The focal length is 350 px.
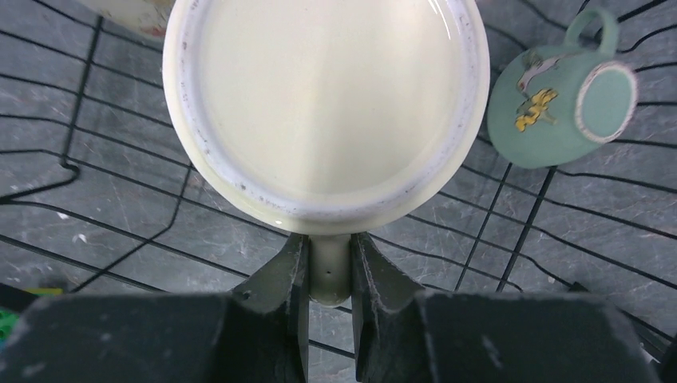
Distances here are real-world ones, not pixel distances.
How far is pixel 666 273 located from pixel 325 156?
39.9 cm

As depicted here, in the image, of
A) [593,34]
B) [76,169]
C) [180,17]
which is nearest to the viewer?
[180,17]

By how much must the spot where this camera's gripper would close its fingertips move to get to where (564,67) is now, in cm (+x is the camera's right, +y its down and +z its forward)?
(15.0, -9.8, 7.3)

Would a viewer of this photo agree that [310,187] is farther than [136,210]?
No

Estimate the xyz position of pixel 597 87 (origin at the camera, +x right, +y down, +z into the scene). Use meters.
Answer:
(0.162, -0.065, 0.212)

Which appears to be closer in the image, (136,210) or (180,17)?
(180,17)

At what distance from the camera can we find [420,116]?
0.106m

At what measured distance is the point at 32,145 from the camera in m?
0.294

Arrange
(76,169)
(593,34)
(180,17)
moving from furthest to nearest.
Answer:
(76,169) → (593,34) → (180,17)

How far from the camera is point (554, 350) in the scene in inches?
1.22

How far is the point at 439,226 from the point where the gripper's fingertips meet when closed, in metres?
0.164

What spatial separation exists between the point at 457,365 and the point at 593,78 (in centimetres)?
24.8

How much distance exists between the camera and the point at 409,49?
0.342ft

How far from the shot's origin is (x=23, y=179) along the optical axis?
0.975 feet

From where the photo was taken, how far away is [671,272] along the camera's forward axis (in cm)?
32.8

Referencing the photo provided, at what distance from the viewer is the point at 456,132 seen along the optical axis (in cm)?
10.7

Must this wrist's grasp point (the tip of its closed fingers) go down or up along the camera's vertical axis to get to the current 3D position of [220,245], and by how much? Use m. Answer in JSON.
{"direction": "down", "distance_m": 0.031}

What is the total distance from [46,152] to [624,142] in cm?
51.0

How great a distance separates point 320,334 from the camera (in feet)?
1.071

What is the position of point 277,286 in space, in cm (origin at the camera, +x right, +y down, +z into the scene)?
(-1.4, 2.2, 8.1)

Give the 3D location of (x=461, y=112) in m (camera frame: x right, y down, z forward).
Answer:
(0.039, -0.025, 0.107)

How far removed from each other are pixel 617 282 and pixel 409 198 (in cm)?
34.2

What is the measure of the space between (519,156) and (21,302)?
1.353ft

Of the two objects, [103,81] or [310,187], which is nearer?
[310,187]

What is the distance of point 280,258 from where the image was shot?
4.03 inches

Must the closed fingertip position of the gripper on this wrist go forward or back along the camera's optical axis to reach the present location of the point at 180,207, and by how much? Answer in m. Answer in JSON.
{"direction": "forward", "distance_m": 0.156}

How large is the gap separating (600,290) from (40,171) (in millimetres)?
525
